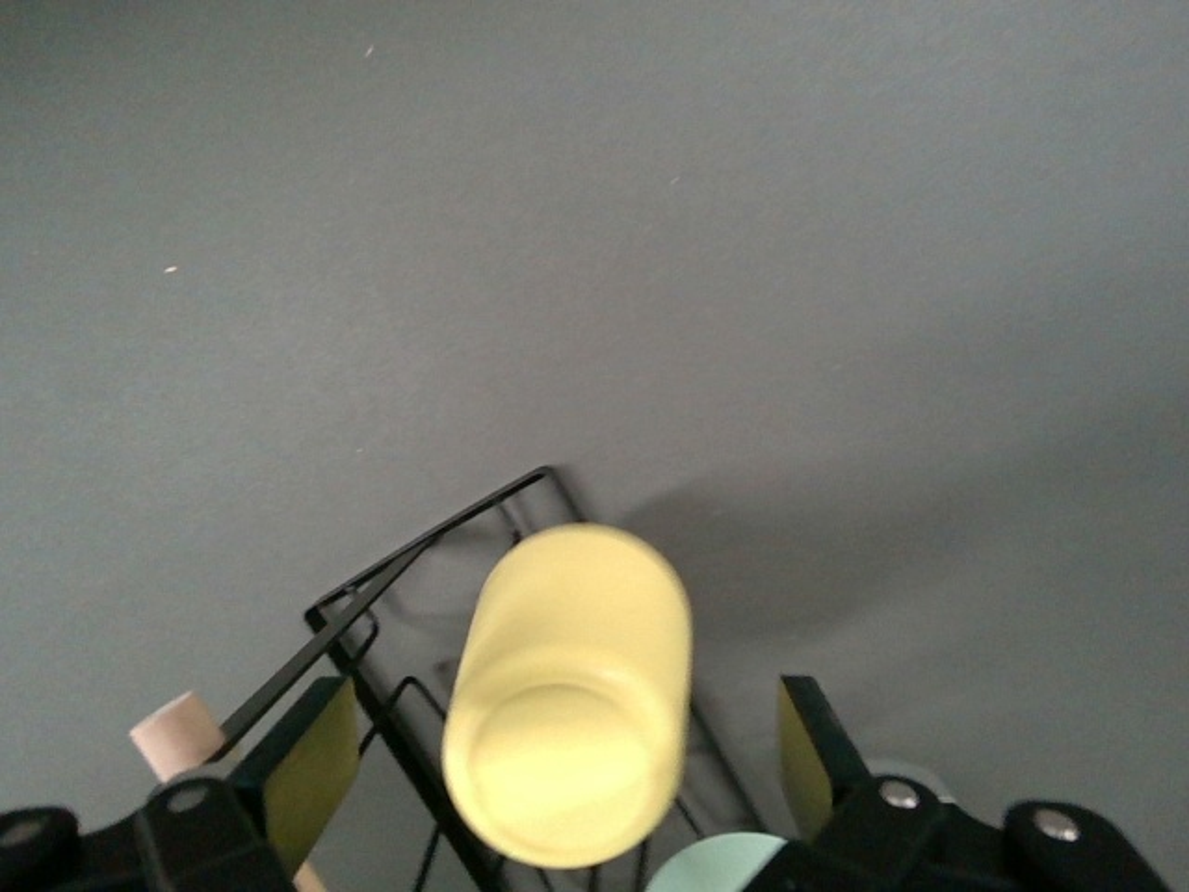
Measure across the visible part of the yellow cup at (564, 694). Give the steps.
True size ≈ 6.2 cm
Edges: (457, 677), (686, 715)
Apparent size = √((686 - 457)² + (715 - 677)²) = 232 px
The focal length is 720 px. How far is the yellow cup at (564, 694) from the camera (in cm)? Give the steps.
Depth = focal length · true size / apparent size = 720 · 6.2 / 232 = 19.2 cm
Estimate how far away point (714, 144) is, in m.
0.29
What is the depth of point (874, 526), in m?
0.31
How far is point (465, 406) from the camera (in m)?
0.31
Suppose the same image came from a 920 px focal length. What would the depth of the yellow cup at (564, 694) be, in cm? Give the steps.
Depth = focal length · true size / apparent size = 920 · 6.2 / 232 = 24.6 cm
